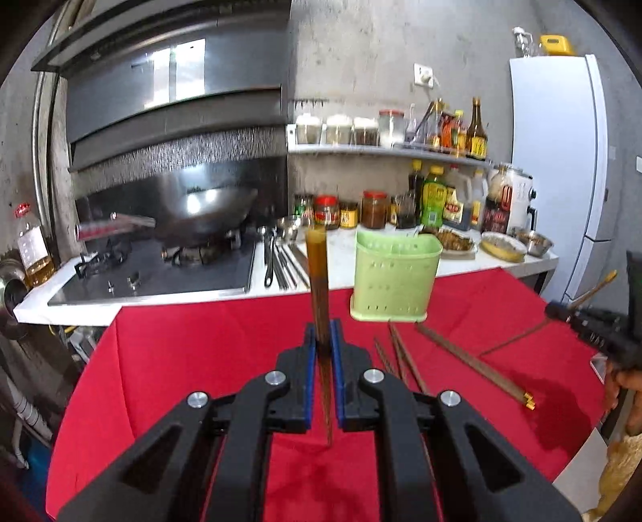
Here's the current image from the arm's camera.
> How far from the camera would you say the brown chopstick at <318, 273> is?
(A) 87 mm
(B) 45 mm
A
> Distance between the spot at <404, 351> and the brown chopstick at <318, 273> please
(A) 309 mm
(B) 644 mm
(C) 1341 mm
A
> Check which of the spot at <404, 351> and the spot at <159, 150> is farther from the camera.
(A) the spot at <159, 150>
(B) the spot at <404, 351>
A
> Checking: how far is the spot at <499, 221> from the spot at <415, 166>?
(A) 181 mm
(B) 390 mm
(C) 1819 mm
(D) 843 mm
B
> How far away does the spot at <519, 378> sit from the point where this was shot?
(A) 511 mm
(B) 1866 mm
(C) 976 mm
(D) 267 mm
D
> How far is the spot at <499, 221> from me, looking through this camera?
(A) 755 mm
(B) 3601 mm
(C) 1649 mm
A
